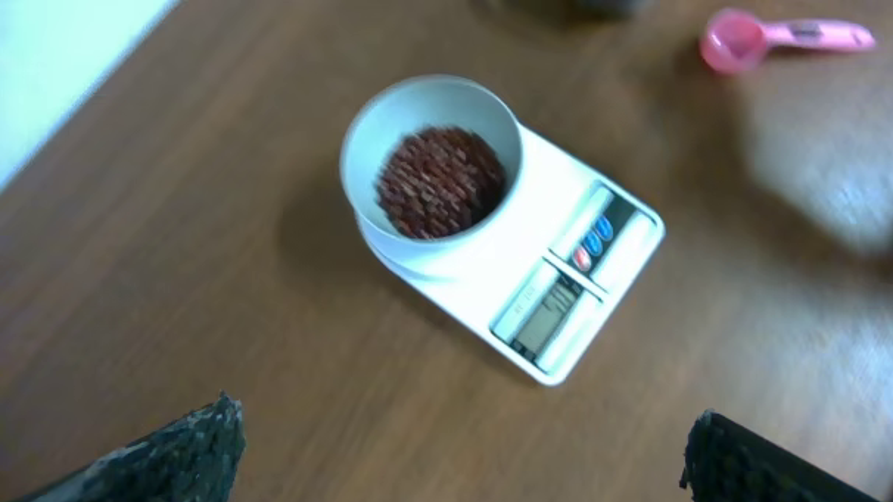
Question: Operator question: how far should I jog the arm left/right and up/down to center on the pink spoon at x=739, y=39, in inches?
Answer: right 8.8 / up 2.7

Question: Distance from the jaw tips to the scale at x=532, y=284 along the approach axis, in inches? Just the number.
Answer: 9.3

Question: Check whether the red button sits less than 18 in away from the jaw tips. (yes/no)
Answer: Yes.

Question: Where is the scale left-right relative to the gripper fingers, and how far, in inches?
Answer: right 1.7

Question: How far in the gripper's pointing direction does the pink spoon lie beyond the fingertips, in inches? Just the number.
Answer: 14.6

